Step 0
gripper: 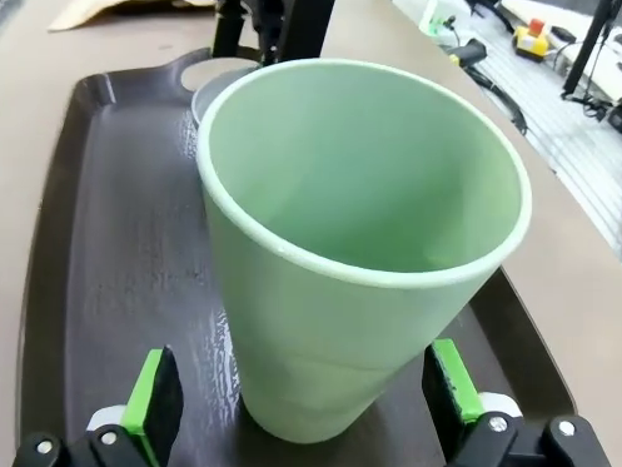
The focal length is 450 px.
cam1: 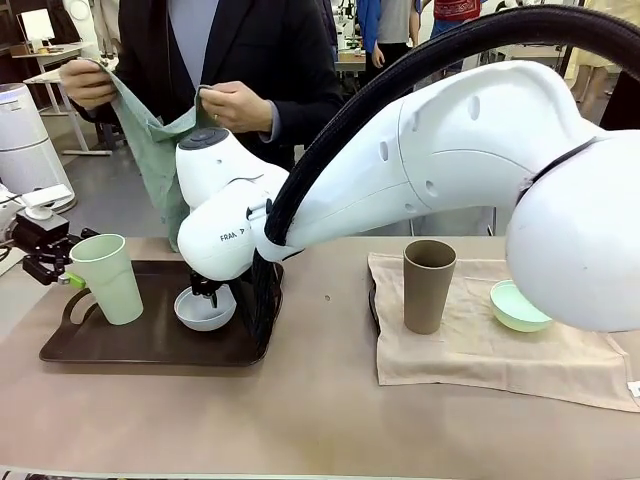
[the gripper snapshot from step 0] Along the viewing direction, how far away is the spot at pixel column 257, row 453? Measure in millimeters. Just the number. 209
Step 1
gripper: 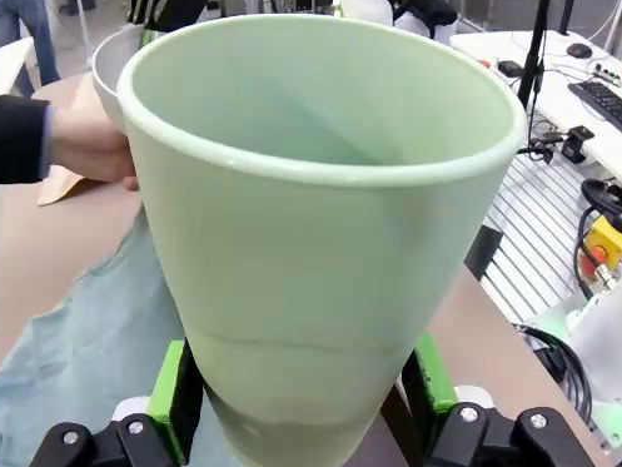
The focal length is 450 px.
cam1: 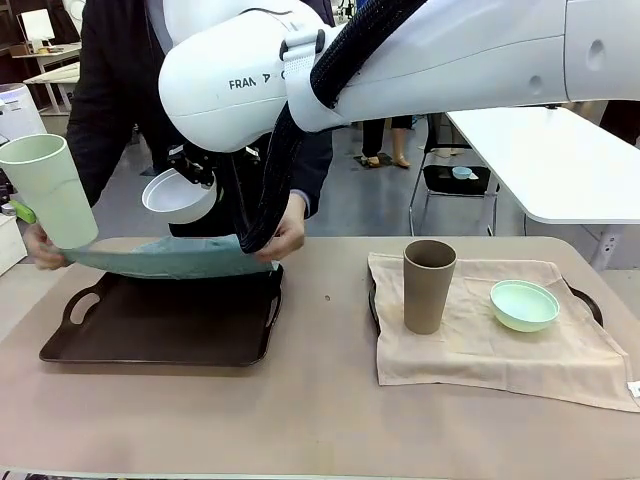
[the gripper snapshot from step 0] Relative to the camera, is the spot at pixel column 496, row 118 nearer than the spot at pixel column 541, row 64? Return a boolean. True
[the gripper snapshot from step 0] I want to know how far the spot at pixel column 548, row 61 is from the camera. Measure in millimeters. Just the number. 967
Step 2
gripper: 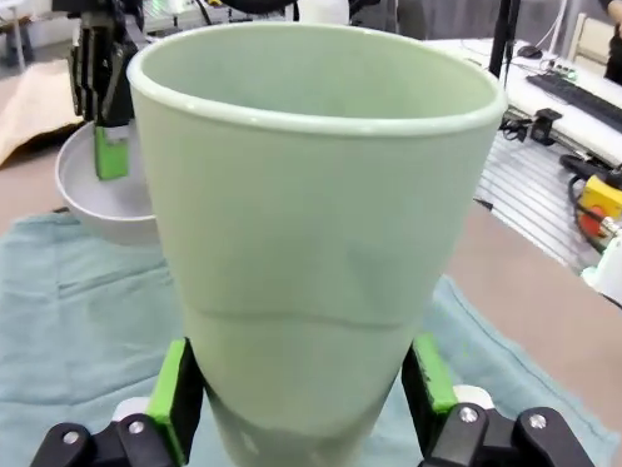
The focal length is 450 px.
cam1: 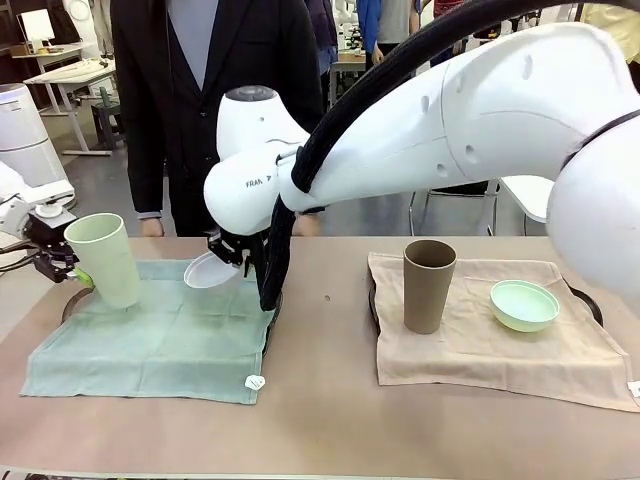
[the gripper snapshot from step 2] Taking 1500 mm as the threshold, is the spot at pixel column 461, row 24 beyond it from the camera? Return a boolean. True
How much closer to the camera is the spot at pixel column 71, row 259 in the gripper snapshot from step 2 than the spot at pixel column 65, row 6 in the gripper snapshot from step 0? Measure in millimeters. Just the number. 191
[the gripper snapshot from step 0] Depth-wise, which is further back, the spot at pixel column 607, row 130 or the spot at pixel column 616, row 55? spot at pixel column 616, row 55
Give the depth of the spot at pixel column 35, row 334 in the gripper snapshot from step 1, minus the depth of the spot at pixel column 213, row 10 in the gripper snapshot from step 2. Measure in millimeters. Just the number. -1703
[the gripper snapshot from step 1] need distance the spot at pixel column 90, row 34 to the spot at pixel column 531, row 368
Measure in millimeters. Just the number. 4321
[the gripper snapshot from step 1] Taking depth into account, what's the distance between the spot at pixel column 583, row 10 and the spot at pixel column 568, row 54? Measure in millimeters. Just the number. 2168
